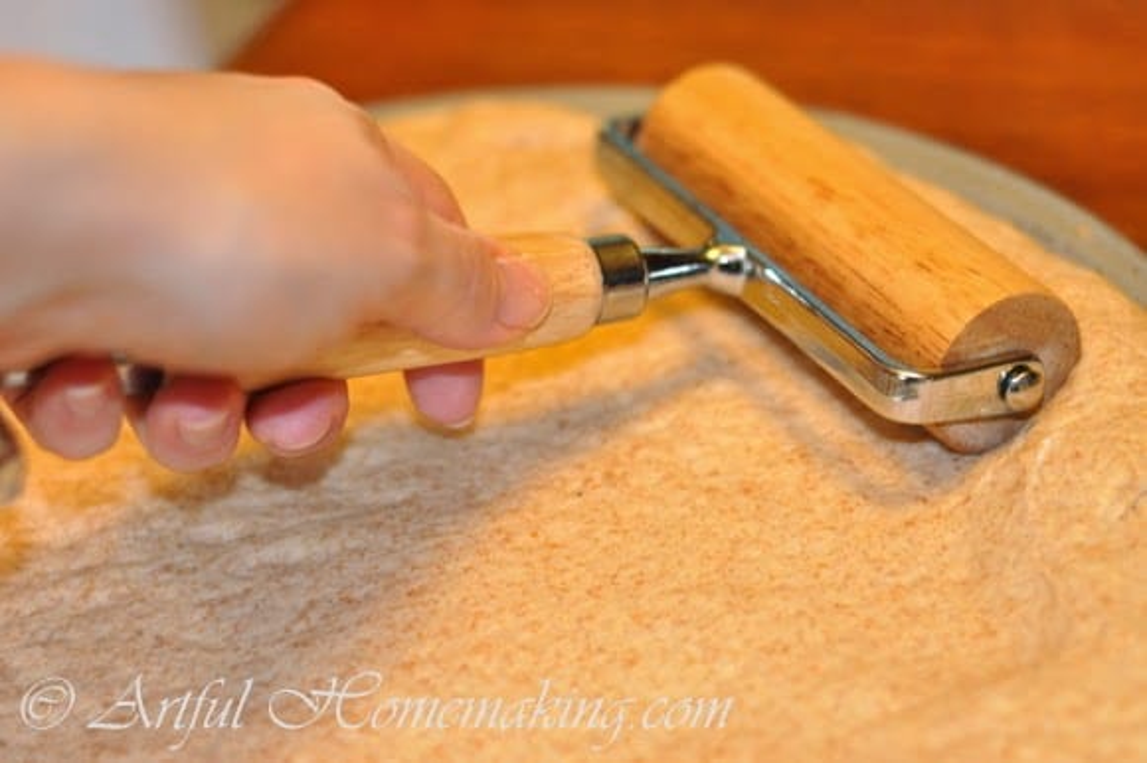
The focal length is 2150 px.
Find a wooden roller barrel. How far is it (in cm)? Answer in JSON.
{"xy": [857, 236], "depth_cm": 37.8}
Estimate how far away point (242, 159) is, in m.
0.298
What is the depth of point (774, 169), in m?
0.401
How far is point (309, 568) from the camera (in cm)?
36.4
